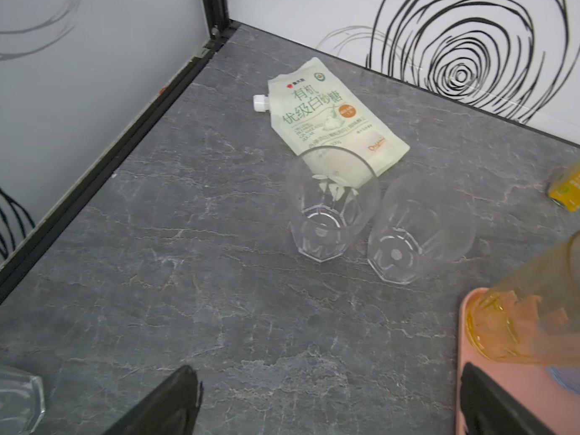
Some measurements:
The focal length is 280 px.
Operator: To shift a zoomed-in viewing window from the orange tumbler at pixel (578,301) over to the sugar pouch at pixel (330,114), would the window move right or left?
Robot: left
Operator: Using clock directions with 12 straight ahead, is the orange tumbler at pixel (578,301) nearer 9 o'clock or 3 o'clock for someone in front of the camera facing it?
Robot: 9 o'clock
